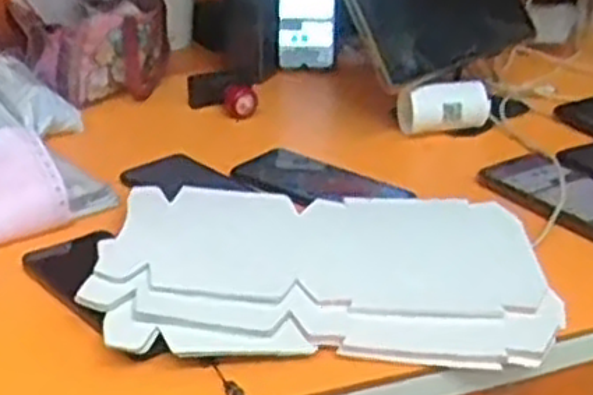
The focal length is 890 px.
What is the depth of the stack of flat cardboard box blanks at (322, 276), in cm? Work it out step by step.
Endpoints: (81, 285), (563, 300)
Actual span ~ 36.2 cm
Apparent span = sqrt((563 - 81)**2 + (300 - 285)**2) = 482 px
Depth = focal length * actual span / apparent span = 890 * 36.2 / 482 = 66.8 cm
